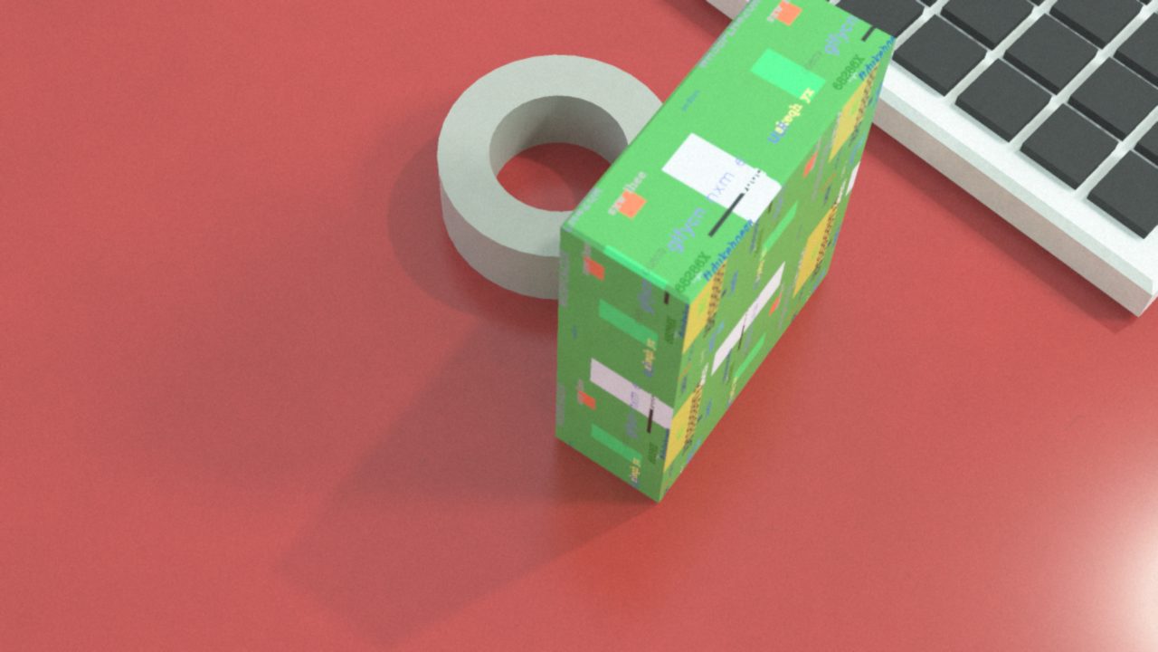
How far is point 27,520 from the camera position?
1.188ft

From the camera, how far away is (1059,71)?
1.326ft

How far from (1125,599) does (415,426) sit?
0.513ft

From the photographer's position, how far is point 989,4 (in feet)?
1.36

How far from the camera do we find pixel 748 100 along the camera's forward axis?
310 mm

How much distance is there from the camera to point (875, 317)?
390 millimetres

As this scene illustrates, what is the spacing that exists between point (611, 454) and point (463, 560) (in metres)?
0.04

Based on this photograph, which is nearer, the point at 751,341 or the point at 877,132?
the point at 751,341

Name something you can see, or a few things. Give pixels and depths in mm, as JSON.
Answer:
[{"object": "box", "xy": [710, 234], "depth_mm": 296}]

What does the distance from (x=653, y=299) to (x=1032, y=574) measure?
0.394 ft

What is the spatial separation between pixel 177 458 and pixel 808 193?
0.15 meters

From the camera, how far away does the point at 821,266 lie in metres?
0.38

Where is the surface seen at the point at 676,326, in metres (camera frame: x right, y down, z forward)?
(0.017, 0.000, 0.299)

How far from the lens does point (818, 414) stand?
37.8 cm

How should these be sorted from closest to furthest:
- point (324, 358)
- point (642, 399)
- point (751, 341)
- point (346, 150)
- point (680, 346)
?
point (680, 346)
point (642, 399)
point (751, 341)
point (324, 358)
point (346, 150)

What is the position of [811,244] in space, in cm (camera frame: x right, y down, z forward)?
(4.9, -1.7, 35.8)

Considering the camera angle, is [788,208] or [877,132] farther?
[877,132]

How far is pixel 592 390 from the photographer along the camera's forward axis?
34.3 centimetres
